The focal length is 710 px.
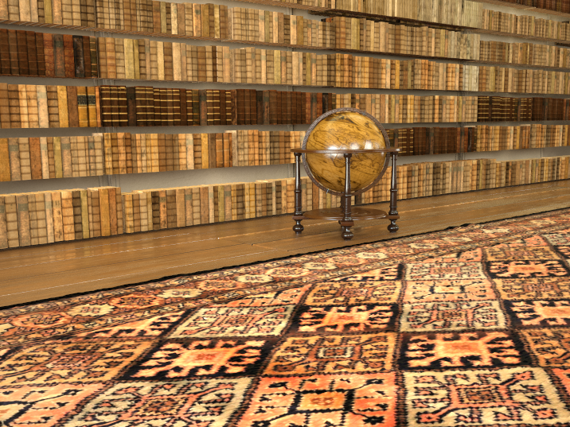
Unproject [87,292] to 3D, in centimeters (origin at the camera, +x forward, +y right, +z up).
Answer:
(529, -149, -60)

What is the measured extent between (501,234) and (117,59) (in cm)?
487

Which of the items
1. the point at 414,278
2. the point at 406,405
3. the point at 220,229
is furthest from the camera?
the point at 220,229

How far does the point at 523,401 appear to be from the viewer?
3138 millimetres

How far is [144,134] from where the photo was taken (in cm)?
875

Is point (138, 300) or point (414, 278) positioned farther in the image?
point (414, 278)

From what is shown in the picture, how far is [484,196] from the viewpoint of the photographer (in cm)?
1226

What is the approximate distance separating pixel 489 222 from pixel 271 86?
394cm

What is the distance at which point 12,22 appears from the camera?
7.77m

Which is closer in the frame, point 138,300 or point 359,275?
point 138,300

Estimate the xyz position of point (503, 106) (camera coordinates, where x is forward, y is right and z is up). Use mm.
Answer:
(14129, 4294, 2089)

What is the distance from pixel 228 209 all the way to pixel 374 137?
7.56ft

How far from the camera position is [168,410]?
3.05 meters

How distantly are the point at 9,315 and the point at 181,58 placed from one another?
5.14m

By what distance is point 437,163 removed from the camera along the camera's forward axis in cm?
1214

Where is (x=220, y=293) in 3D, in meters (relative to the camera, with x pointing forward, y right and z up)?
(5.21, -0.48, -0.60)

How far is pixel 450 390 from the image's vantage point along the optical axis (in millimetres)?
3258

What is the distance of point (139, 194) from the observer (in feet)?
27.2

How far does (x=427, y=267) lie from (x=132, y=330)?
2.84m

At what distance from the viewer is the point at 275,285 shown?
17.9 ft

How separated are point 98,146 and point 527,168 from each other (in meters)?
9.11

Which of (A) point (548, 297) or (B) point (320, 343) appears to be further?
(A) point (548, 297)

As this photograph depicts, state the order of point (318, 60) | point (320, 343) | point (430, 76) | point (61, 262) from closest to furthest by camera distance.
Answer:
point (320, 343) < point (61, 262) < point (318, 60) < point (430, 76)
